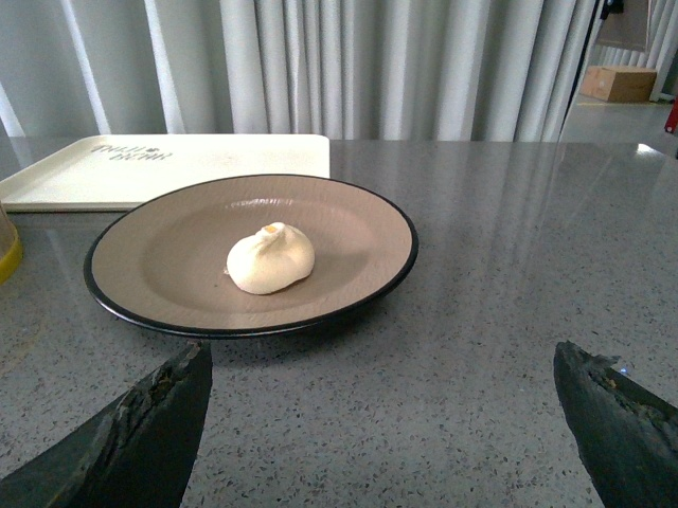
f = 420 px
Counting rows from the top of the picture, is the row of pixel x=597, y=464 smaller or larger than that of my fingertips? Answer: larger
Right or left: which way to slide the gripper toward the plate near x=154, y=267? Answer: left
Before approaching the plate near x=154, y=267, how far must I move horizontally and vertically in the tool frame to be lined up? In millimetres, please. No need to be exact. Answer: left 140; down 85
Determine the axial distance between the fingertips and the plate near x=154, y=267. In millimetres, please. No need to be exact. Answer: 179
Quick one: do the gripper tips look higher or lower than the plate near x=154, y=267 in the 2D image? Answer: lower
